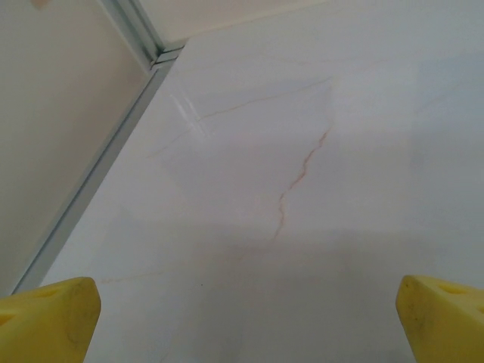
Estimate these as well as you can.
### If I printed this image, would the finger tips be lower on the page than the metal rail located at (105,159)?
Yes.

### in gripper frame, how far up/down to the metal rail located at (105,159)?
The gripper's vertical error to the metal rail located at (105,159), expressed in its own frame, is 0.052 m down.

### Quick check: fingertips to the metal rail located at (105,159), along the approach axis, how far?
Projected onto the approach axis, the distance from the fingertips to the metal rail located at (105,159) comes to 0.245 m.

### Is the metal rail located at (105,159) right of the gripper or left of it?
With the gripper as reference, the metal rail located at (105,159) sits to the left.

